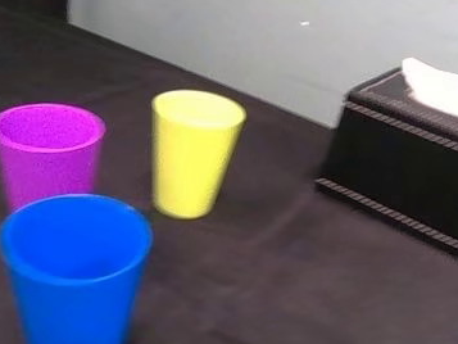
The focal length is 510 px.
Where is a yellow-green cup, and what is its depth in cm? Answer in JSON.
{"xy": [198, 125], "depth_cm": 33.4}
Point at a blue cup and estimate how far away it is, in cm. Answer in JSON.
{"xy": [75, 249], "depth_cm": 26.4}
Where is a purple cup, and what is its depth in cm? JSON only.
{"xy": [49, 134], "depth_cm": 33.7}
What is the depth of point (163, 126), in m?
0.347
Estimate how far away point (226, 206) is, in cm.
41.5
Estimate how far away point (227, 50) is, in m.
0.927
